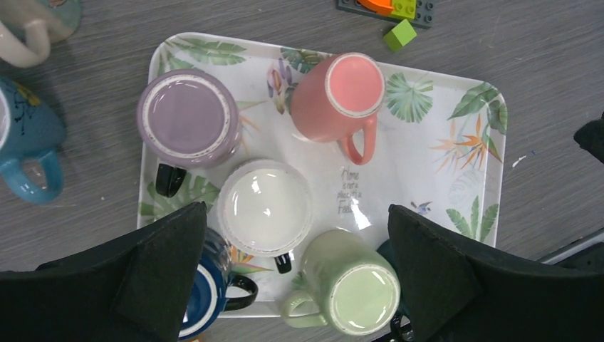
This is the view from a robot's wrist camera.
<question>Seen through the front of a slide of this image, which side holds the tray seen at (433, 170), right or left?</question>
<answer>right</answer>
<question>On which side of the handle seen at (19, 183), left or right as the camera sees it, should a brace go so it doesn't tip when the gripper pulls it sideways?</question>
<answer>right</answer>
